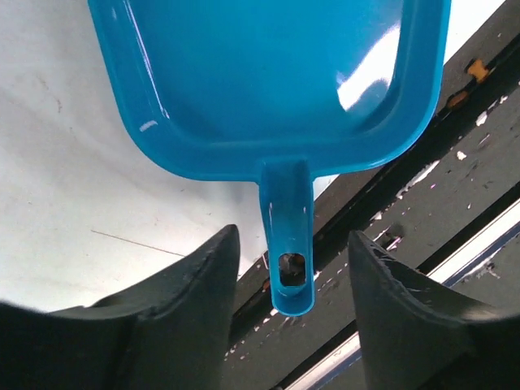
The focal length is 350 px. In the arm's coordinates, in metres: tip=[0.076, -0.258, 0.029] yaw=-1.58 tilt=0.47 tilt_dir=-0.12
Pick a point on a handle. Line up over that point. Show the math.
Handle: pixel (287, 180)
Where the gripper would land: (291, 237)
Gap right in the picture ≈ -0.002 m
Gap up in the picture ≈ 0.026 m
Picture right, in the arm's axes = (cos(yaw), sin(yaw)) = (cos(-1.58), sin(-1.58)) = (-0.009, -1.000)
Picture up, in the arm's axes = (-sin(yaw), cos(yaw)) = (1.000, -0.009)
Move = gap right × picture right + gap up × picture up = -0.002 × (-0.009, -1.000) + 0.026 × (1.000, -0.009) = (0.026, 0.002) m
New position = tip + move = (0.076, -0.258) + (0.026, 0.002) = (0.102, -0.256) m
Length of the move = √(0.026² + 0.002²) = 0.026 m
Already lined up (within 0.02 m)? 0.026 ≥ 0.02, so no
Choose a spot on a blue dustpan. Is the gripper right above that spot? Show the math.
Blue dustpan: pixel (275, 93)
Where the gripper would land: (291, 237)
Gap right in the picture ≈ -0.007 m
Gap up in the picture ≈ 0.058 m
Picture right, in the arm's axes = (cos(yaw), sin(yaw)) = (cos(-1.58), sin(-1.58)) = (-0.009, -1.000)
Picture up, in the arm's axes = (-sin(yaw), cos(yaw)) = (1.000, -0.009)
Move = gap right × picture right + gap up × picture up = -0.007 × (-0.009, -1.000) + 0.058 × (1.000, -0.009) = (0.058, 0.006) m
New position = tip + move = (0.076, -0.258) + (0.058, 0.006) = (0.134, -0.252) m
Length of the move = √(0.058² + 0.006²) = 0.058 m
Lined up (within 0.02 m)? 0.058 ≥ 0.02, so no
